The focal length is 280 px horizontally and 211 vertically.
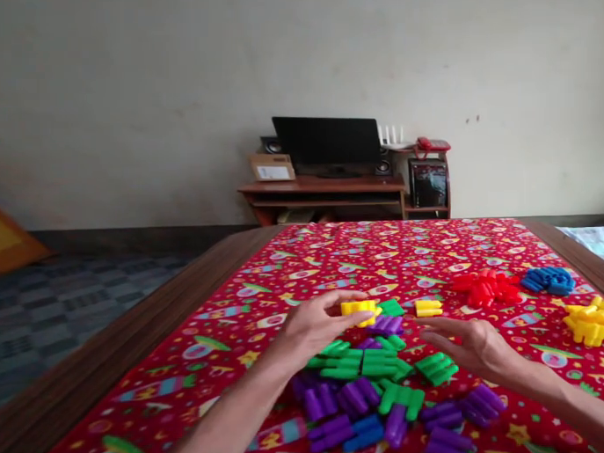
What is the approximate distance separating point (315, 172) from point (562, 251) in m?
1.590

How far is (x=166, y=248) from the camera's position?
2581 millimetres

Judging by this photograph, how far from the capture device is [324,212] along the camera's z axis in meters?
2.016

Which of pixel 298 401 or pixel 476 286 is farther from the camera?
pixel 476 286

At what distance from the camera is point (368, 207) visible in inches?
76.40

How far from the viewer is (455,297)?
0.411 metres

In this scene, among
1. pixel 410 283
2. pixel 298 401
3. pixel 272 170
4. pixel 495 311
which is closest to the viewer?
pixel 298 401

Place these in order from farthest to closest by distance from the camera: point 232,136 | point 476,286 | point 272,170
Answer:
point 232,136, point 272,170, point 476,286

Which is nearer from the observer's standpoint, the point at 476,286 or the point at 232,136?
the point at 476,286

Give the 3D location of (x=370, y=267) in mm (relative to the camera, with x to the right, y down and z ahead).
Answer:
(124, 107, 580)

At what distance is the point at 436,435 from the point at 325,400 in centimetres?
12.7

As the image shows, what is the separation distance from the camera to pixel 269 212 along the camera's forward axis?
189.5 centimetres

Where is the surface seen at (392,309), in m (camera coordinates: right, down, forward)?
(0.122, 0.167, 0.411)

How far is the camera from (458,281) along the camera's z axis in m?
0.453

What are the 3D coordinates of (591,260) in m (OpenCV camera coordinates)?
(0.606, 0.078, 0.420)

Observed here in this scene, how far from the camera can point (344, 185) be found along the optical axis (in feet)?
5.713

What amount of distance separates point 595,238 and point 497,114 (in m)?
1.145

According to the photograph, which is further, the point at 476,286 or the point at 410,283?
the point at 410,283

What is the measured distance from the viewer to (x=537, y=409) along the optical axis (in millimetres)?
193

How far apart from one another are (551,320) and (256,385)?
1.292ft

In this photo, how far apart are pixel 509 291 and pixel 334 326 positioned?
0.973 ft

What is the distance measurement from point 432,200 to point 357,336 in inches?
86.91

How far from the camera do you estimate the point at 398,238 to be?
0.697 metres
